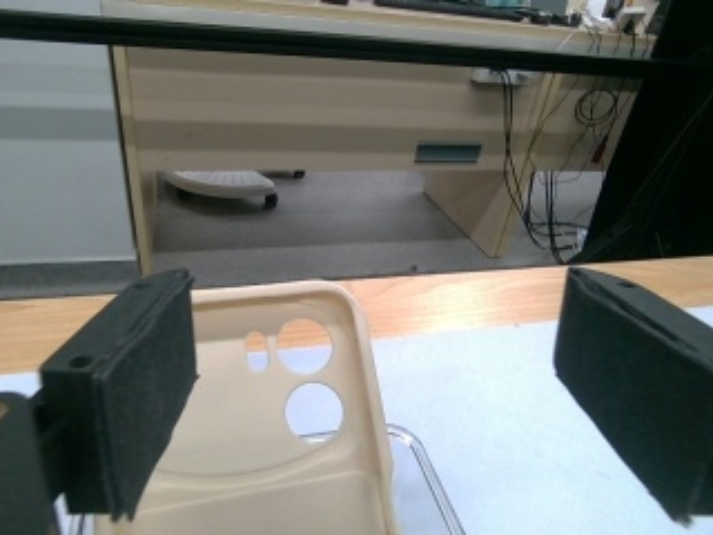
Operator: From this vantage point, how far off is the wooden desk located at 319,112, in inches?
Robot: 51.4
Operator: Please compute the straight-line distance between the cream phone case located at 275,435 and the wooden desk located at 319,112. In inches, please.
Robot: 49.4
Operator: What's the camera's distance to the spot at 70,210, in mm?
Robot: 1203
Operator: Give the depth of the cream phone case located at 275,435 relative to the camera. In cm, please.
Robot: 14.7
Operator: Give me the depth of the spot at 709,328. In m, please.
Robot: 0.074
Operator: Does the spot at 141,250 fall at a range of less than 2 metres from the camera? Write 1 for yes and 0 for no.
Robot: 1
